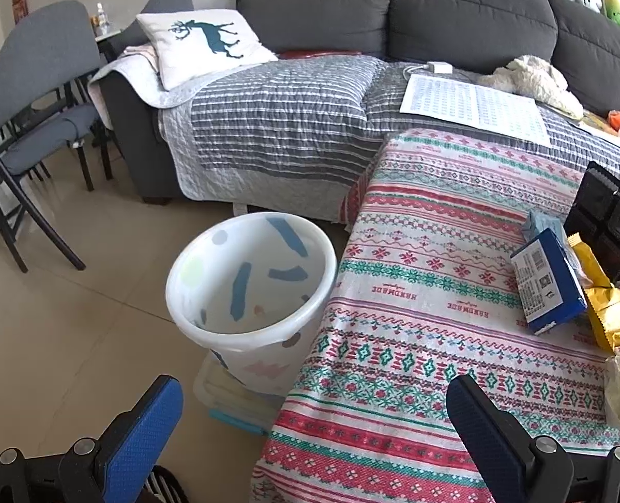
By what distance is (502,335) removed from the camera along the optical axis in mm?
231

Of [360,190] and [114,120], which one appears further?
[114,120]

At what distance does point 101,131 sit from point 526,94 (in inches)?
62.14

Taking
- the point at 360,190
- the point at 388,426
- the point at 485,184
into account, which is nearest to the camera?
the point at 388,426

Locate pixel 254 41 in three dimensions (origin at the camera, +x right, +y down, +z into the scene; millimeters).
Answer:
(-184, -700, 869)

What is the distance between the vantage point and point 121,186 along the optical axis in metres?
1.138

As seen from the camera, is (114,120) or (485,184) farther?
(114,120)

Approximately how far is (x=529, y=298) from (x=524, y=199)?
222 mm

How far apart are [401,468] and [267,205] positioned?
714 millimetres

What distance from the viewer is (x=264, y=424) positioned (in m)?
0.374

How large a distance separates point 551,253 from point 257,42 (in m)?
1.038

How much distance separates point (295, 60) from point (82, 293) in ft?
2.934

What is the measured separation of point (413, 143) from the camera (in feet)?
1.607

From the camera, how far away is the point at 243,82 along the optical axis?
2.160ft

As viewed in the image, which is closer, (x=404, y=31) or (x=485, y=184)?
(x=485, y=184)

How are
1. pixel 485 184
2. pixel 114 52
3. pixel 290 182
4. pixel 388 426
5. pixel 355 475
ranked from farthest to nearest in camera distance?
pixel 114 52
pixel 290 182
pixel 485 184
pixel 388 426
pixel 355 475

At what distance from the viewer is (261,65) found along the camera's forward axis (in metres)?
0.778

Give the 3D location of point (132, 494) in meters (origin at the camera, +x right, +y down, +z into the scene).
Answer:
(-0.049, 0.064, 0.056)

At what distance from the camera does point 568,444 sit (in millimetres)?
146

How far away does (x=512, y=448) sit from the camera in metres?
0.056

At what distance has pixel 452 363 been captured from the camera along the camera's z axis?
21.9 centimetres

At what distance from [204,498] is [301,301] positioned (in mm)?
374

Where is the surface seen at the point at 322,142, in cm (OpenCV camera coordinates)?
(2.6, -22.6, 63.2)
